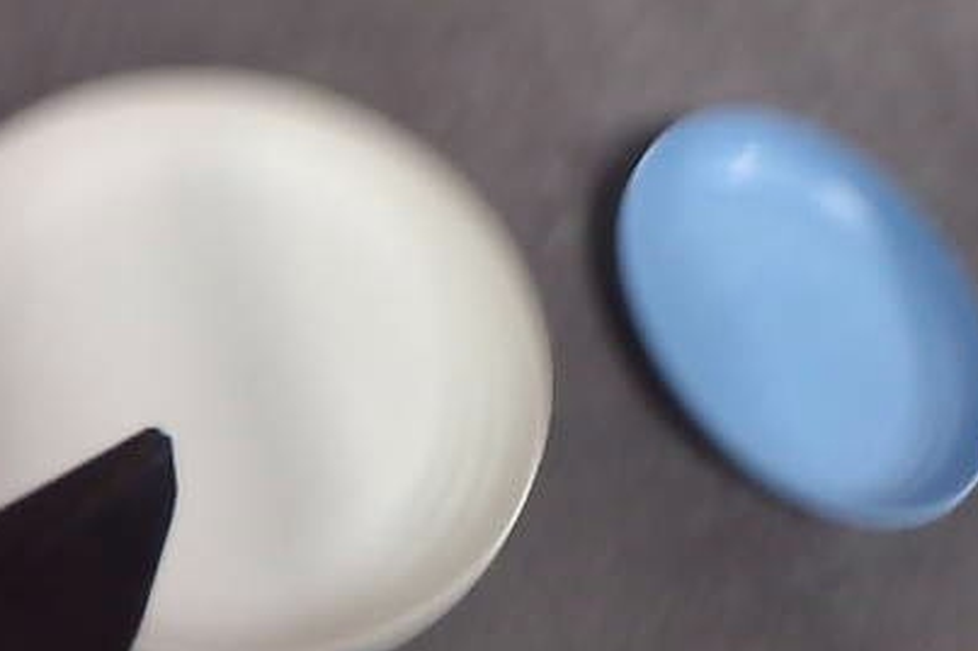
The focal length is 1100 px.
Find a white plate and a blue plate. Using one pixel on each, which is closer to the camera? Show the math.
White plate: at (219, 258), depth ≈ 38.9 cm
Blue plate: at (806, 314), depth ≈ 50.9 cm
Compare the depths: 38.9 < 50.9
Closer: white plate
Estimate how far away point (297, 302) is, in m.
0.39
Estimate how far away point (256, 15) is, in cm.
45.7
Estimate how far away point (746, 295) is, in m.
0.49
